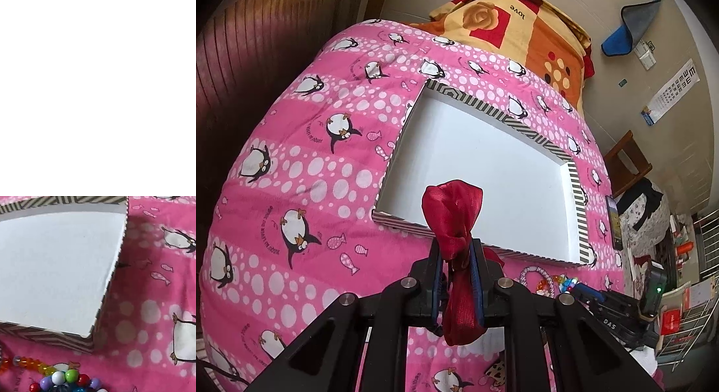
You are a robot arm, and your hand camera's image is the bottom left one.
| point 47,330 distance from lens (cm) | 11.3 |
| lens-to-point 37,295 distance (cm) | 17.9 |
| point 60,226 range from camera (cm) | 25.4 |
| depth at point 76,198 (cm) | 25.8 |
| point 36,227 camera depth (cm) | 26.5 |
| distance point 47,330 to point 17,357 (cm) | 5.5 |
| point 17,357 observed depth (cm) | 13.9 |
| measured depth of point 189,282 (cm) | 17.7 |
